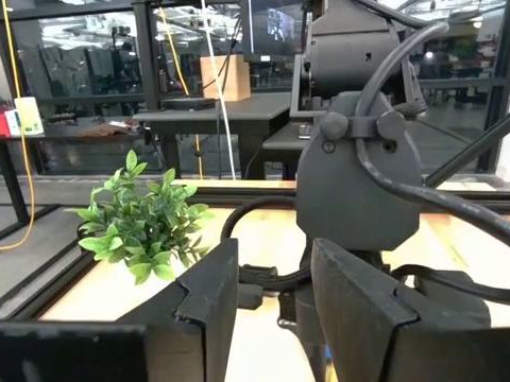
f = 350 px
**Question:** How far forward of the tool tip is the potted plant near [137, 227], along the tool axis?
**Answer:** 10.2 inches

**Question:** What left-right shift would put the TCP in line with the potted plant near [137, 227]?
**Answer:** 5.3 inches to the left

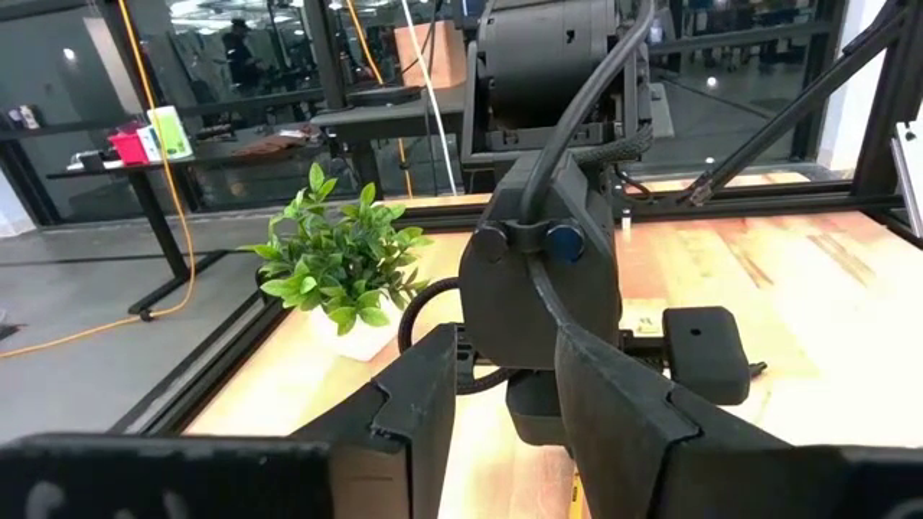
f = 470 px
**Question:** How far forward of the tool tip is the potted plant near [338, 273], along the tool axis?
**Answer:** 11.4 inches

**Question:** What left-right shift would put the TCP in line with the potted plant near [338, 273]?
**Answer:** 4.9 inches to the left

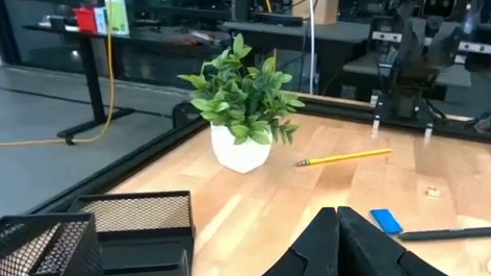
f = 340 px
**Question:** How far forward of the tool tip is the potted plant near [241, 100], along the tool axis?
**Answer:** 13.9 inches

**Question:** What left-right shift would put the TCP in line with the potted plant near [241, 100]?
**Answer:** 3.3 inches to the left

